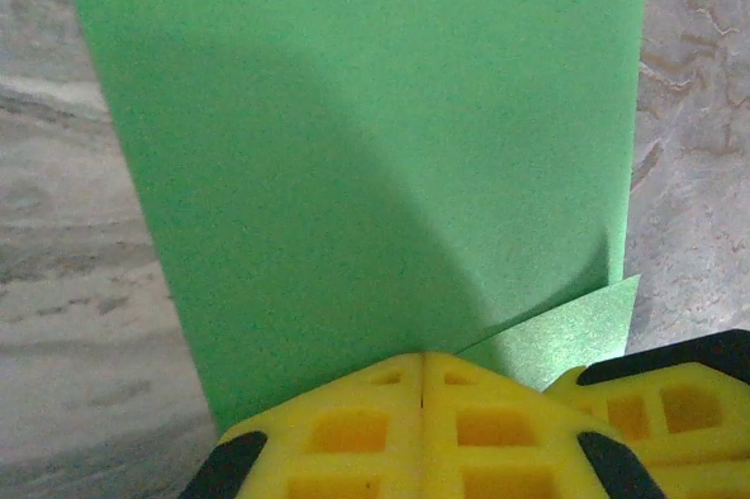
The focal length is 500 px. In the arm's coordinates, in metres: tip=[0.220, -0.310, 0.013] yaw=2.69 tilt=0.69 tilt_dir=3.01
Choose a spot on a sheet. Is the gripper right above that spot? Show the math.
Sheet: at (369, 133)
Spot straight below the gripper: (414, 379)
Offset right in the picture ≈ -0.010 m
Offset up in the picture ≈ 0.048 m
Picture right, in the arm's axes = (cos(yaw), sin(yaw)) = (cos(2.69), sin(2.69)) = (-0.900, 0.436)
Picture up, in the arm's axes = (-sin(yaw), cos(yaw)) = (-0.436, -0.900)
Move = offset right × picture right + offset up × picture up = -0.010 × (-0.900, 0.436) + 0.048 × (-0.436, -0.900) = (-0.012, -0.048) m
Target = tip + move = (0.220, -0.310) + (-0.012, -0.048) = (0.208, -0.358) m
Length of the move = √((-0.012)² + (-0.048)²) = 0.049 m
Lined up (within 0.02 m)? 0.049 ≥ 0.02, so no
